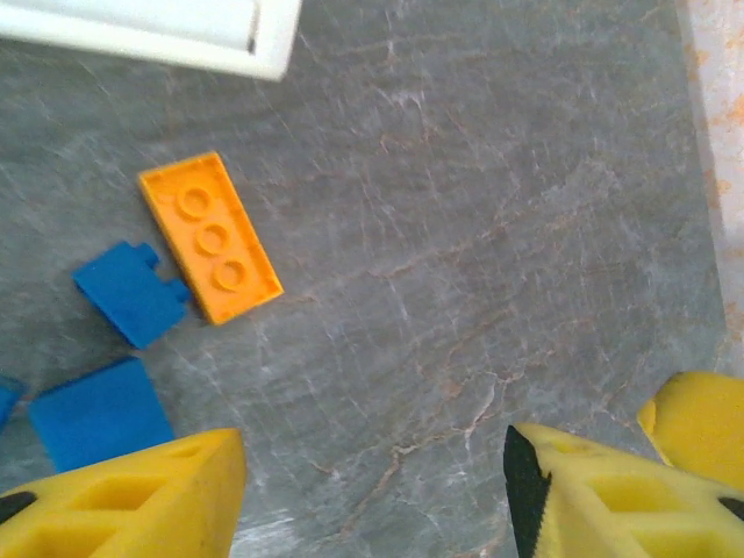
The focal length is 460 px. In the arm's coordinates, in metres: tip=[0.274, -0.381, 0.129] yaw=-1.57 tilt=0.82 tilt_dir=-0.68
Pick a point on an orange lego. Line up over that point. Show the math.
Orange lego: at (212, 238)
Spot straight below the gripper: (220, 401)
Gap right in the image ≈ -0.008 m
Gap up in the image ≈ 0.065 m
Image right, in the arm's axes = (cos(yaw), sin(yaw)) = (cos(-1.57), sin(-1.57)) = (0.001, -1.000)
Image up, in the arm's axes = (-sin(yaw), cos(yaw)) = (1.000, 0.001)
Move = gap right · image right + gap up · image up = -0.008 · (0.001, -1.000) + 0.065 · (1.000, 0.001) = (0.065, 0.008) m
Goal = tip + move = (0.274, -0.381) + (0.065, 0.008) = (0.339, -0.373) m
Length of the move = √(0.065² + 0.008²) = 0.065 m
Lined up already (within 0.02 m)? 0.065 ≥ 0.02, so no
